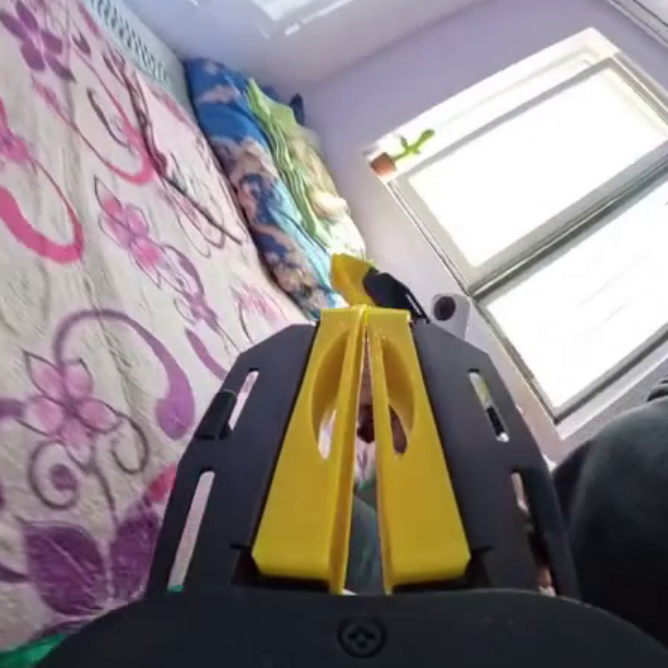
camera proximity point (134, 164) vs point (605, 372)	point (134, 164)
closest between point (546, 166) and point (154, 415)	point (154, 415)
point (142, 376) depth from viewpoint (centimeters)	30.3
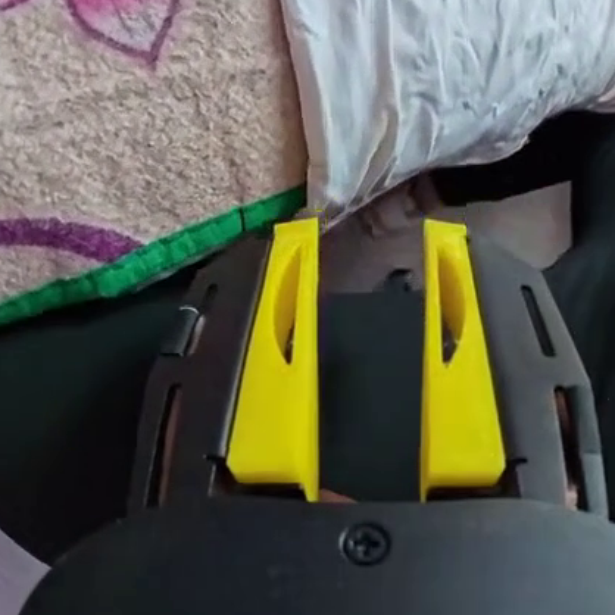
camera proximity point (314, 2) vs point (21, 150)	point (21, 150)
closest between point (206, 3) and point (506, 409)	point (506, 409)
point (68, 277) depth from viewpoint (centimeters)	14.9
